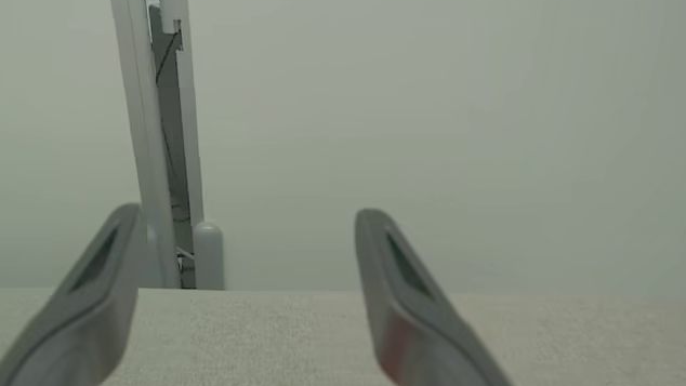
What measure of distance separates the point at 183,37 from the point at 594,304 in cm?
48.9

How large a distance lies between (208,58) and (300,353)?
16.58 inches

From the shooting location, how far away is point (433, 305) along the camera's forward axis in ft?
0.281

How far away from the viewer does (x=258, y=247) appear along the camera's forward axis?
0.719m

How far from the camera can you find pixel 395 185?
0.697 meters

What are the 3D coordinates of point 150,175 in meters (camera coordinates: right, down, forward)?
(-0.245, -0.024, 0.655)

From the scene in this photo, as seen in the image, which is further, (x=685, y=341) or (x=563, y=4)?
(x=563, y=4)

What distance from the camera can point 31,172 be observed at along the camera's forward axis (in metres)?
0.631

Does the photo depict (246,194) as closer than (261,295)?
No

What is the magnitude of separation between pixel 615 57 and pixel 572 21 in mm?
68

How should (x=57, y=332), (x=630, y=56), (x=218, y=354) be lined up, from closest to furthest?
(x=57, y=332) < (x=218, y=354) < (x=630, y=56)

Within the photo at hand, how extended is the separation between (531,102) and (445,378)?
640 mm

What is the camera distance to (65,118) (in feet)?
2.000

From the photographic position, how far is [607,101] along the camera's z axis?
0.675 m

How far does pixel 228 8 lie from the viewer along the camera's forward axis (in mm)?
595

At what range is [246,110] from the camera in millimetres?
643

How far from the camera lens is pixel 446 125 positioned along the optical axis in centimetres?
67.0

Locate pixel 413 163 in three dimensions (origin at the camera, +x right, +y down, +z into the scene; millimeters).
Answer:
(85, -36, 687)

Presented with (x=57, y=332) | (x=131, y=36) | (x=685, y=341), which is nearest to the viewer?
(x=57, y=332)

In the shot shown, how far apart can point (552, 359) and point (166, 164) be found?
0.518 meters

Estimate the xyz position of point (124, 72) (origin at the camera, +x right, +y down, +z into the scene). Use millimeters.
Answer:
(-254, -142, 600)

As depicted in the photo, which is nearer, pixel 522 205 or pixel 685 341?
pixel 685 341

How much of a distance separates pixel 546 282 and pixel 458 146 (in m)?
0.244
